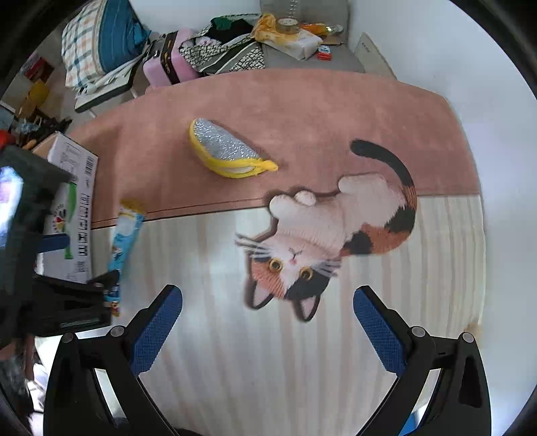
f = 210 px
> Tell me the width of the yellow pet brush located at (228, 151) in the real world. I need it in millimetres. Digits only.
51
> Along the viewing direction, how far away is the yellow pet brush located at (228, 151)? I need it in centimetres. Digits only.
23
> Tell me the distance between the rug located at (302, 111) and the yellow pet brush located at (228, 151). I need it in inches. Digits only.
5
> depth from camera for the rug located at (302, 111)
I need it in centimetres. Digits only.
27
